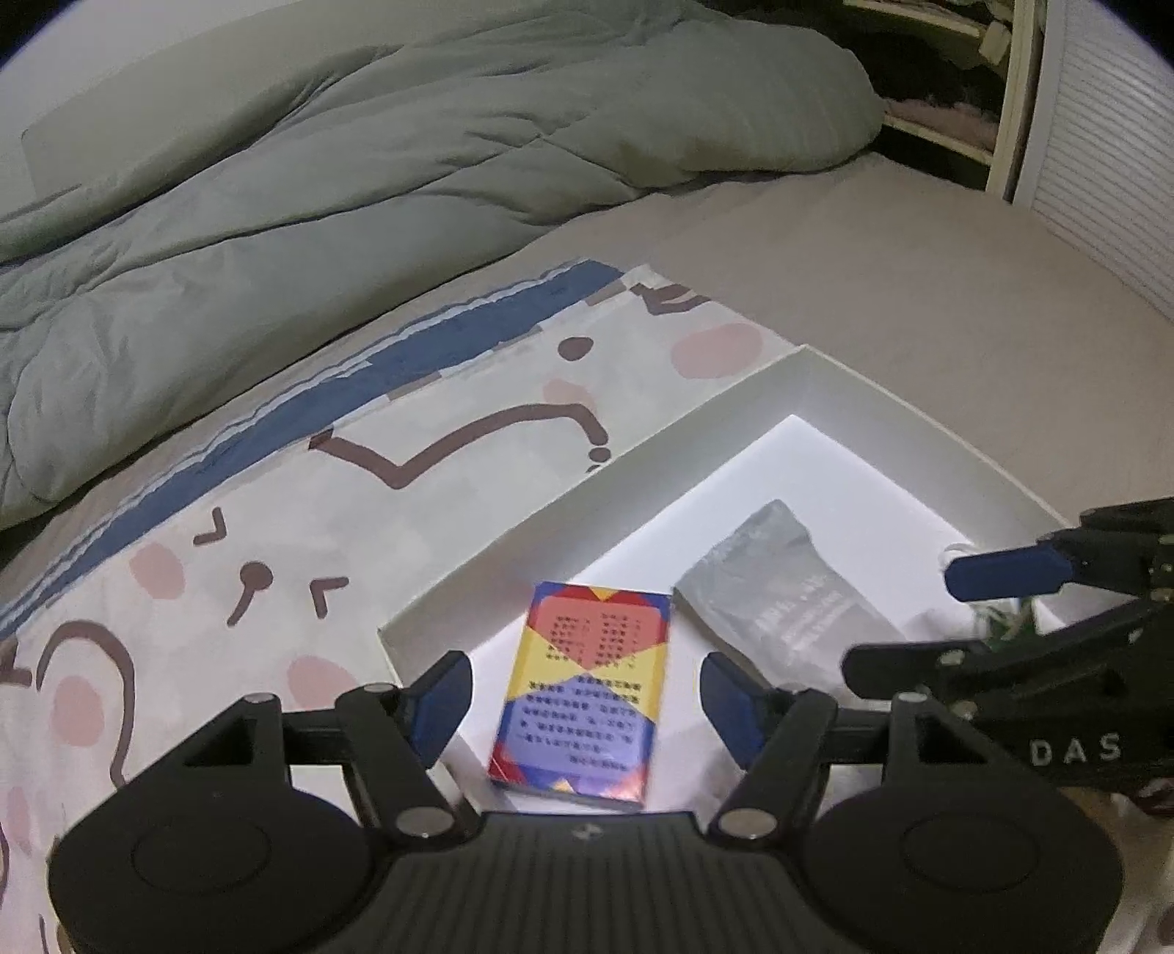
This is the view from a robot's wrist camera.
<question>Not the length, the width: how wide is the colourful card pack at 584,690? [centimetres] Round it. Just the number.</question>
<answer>6</answer>
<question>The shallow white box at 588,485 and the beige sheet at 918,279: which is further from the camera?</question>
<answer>beige sheet</answer>
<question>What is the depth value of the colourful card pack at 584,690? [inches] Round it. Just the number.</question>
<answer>8</answer>
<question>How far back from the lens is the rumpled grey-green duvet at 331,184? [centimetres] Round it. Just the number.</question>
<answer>40</answer>
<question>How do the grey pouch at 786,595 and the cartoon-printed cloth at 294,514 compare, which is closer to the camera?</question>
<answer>grey pouch</answer>
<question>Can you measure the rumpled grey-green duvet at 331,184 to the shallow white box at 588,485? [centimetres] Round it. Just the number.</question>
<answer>43</answer>
